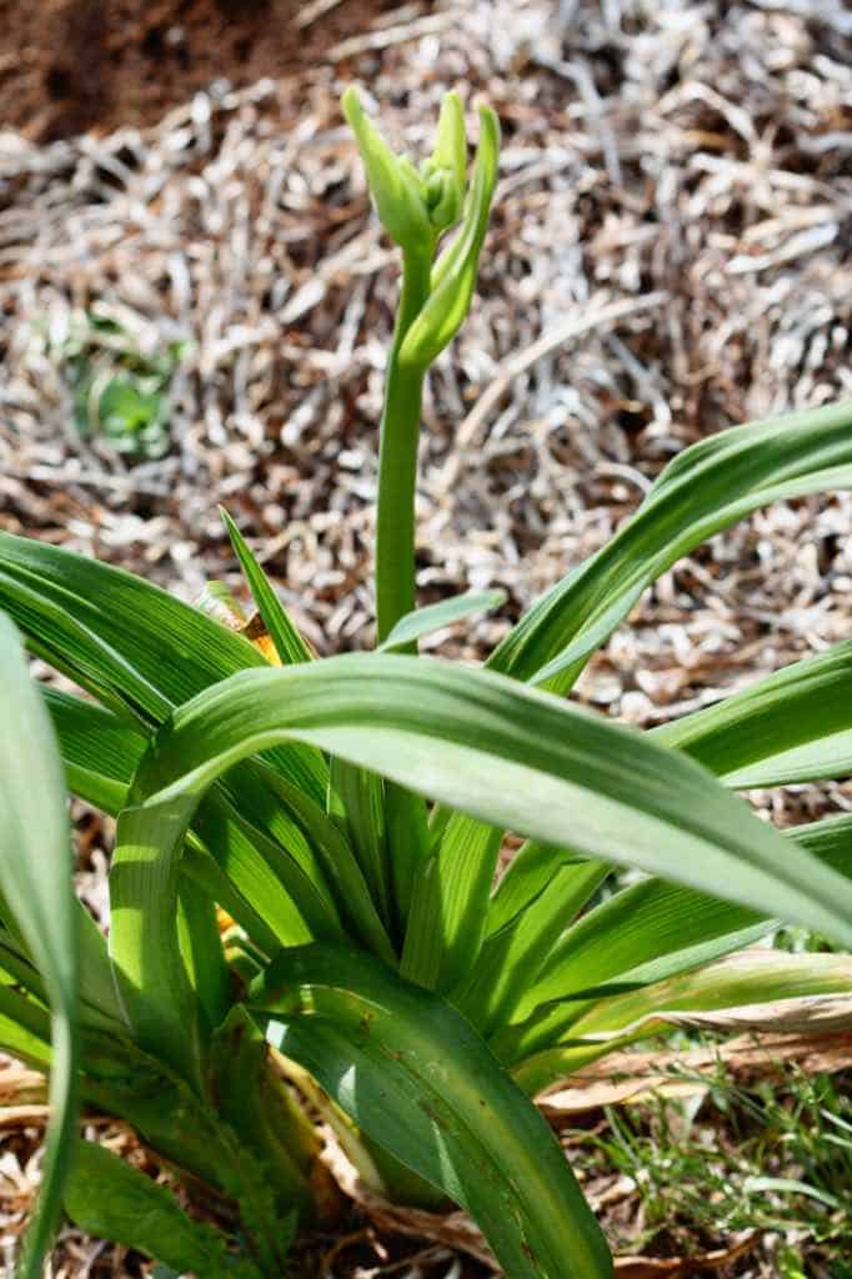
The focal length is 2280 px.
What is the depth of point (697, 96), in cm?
196.0
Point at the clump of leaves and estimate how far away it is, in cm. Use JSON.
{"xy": [119, 382], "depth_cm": 195.1}
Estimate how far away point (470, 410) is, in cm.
184.5
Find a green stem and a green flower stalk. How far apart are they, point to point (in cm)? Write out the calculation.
Green stem: pixel (402, 555), depth ≈ 111.7 cm
Green flower stalk: pixel (420, 307), depth ≈ 107.7 cm
Offset across the image ≈ 11.6 cm
Depth offset = 111.7 − 107.7 = 4.0 cm
Total distance = √(offset across the image² + depth offset²) = √(11.6² + 4.0²) = 12.3 cm
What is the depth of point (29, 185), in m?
2.18
